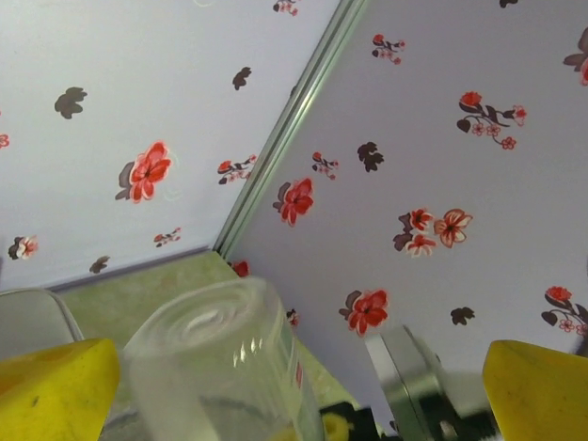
### Estimate how far from the lens point (492, 120) is. Answer in centimeters. A rough figure will do. Write numbers in words.
fifty-nine centimetres

### Say how much deeper point (183, 256) sits than point (131, 322). Answer in centimeters. A rough figure will do. Write numbers in words.
twenty centimetres

### From where this photo was taken, how far away is point (75, 336)? Answer in centimeters. A rough figure will do. Write numbers in words.
forty-six centimetres

### Point (346, 266) vs point (208, 123): is the first one nearer the camera? (Y/N)
N

